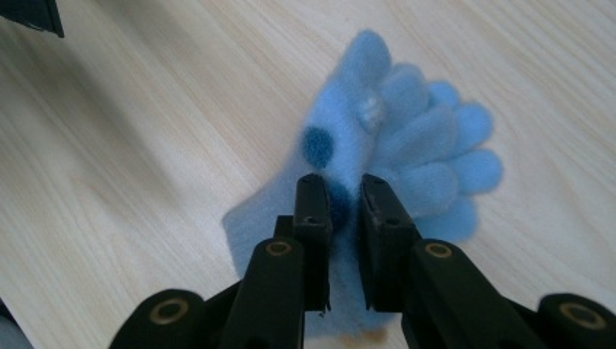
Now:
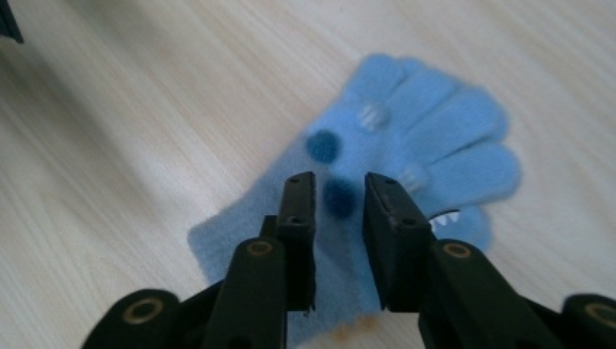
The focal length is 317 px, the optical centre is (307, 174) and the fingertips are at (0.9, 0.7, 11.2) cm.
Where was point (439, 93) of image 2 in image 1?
[431, 96]
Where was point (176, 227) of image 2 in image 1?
[194, 211]
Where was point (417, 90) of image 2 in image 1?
[412, 93]
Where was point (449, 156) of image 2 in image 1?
[439, 151]
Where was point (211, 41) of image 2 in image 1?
[229, 45]
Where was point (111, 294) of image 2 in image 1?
[133, 271]
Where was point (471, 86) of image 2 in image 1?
[461, 91]
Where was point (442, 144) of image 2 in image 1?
[432, 141]
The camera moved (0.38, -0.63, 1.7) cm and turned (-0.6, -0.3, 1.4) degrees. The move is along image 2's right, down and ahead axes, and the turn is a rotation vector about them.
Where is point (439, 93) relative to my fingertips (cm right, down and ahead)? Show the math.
Match in image 1: (431, 96)
Lens distortion: small
Corrected for the turn = (431, 96) rotated by (0.6, 0.3, -1.4) degrees = (431, 89)
Disparity in x = 431 − 439 = -8 px, too small to triangulate
Estimated depth ≈ 13.5 cm
Right of the camera = (x − centre x) × depth / focal length = (439 − 307) × 13.5 / 317 = 5.6 cm
Down from the camera = (y − centre y) × depth / focal length = (93 − 174) × 13.5 / 317 = -3.4 cm
From the fingertips = (right, down, depth) − fingertips = (5.6, -3.4, 13.5) − (0.9, 0.7, 11.2) = (4.7, -4.1, 2.3) cm
Between the fingers? no
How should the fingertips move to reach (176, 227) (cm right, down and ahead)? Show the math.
Match in image 1: (194, 211)
Lens distortion: small
Corrected for the turn = (194, 211) rotated by (0.6, 0.3, -1.4) degrees = (197, 210)
Disparity in x = 197 − 176 = 21 px
Pixels from centre = 197 − 307 = -110 px
Depth = (focal length × move right − pixels from centre × move ahead) / disparity = (317 × 0.38 − (-110) × 1.7) / 21 = (120.46 − (-187)) / 21 = 307.46 / 21 = 14.6 cm
Right of the camera = (x − centre x) × depth / focal length = (176 − 307) × 14.6 / 317 = -6.0 cm
Down from the camera = (y − centre y) × depth / focal length = (227 − 174) × 14.6 / 317 = 2.4 cm
From the fingertips = (right, down, depth) − fingertips = (-6.0, 2.4, 14.6) − (0.9, 0.7, 11.2) = (-6.9, 1.7, 3.4) cm
Between the fingers? no
